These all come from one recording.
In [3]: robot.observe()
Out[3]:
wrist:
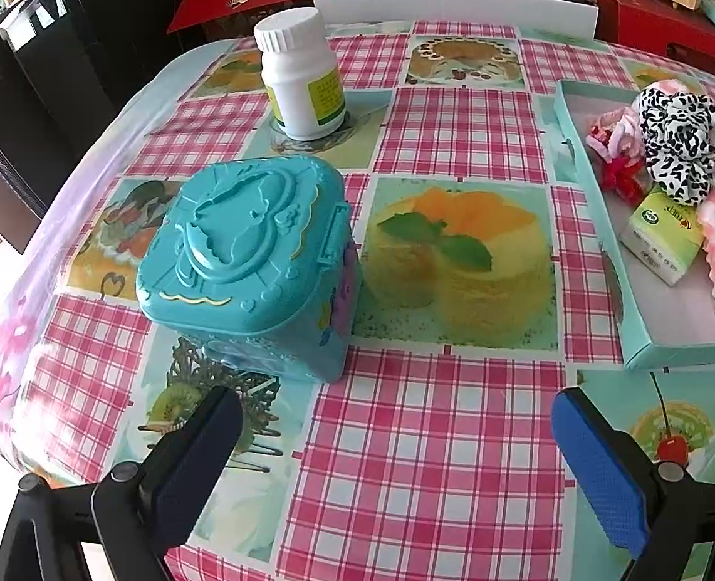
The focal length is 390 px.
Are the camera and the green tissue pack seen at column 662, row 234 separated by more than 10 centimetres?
yep
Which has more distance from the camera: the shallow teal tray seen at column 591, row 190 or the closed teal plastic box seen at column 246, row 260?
shallow teal tray
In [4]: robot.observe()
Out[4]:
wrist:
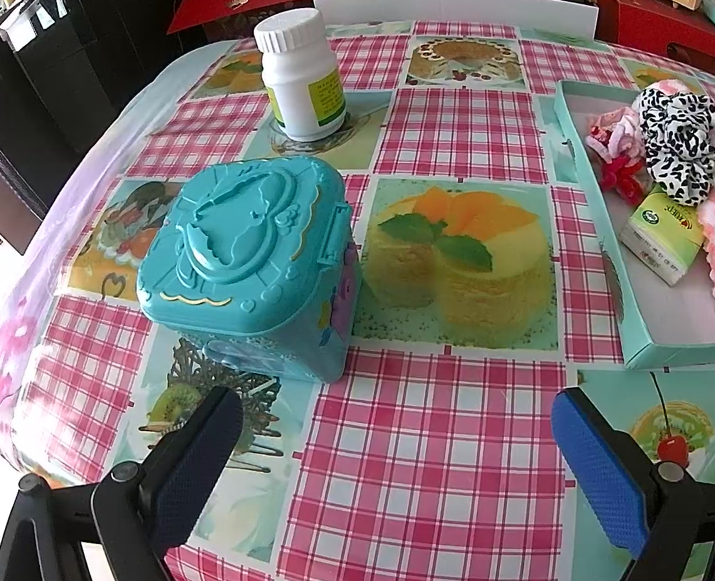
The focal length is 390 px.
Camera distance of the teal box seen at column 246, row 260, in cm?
12.5
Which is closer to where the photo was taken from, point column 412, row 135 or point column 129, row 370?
point column 129, row 370
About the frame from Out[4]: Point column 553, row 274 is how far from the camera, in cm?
19.4
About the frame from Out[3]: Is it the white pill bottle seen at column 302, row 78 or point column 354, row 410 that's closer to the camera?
point column 354, row 410
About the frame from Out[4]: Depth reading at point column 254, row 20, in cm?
58.4
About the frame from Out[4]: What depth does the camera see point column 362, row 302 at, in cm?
21.0
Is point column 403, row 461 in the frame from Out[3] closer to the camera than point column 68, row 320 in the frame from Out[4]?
yep
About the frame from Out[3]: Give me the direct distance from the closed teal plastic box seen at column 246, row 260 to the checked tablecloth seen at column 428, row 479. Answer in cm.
11.9
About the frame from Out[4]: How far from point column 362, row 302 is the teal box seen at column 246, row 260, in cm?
9.6
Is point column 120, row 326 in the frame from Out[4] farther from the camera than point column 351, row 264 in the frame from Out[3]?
yep
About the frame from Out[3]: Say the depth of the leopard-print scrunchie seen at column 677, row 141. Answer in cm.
14.5
